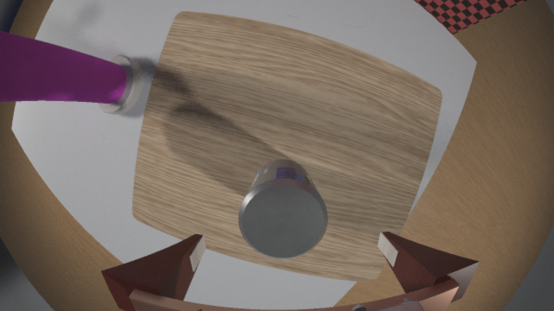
What is the fingertip distance to the can in meters? -> Roughly 0.049 m.
how far do my fingers have to go to hit the point at (71, 150), each way
Answer in meters. -> Left by 0.395 m, up by 0.034 m and forward by 0.166 m.
Which way should you move, and how far in each direction, so you point directly at the point at (409, 7) in meters? -> Right by 0.196 m and up by 0.260 m.
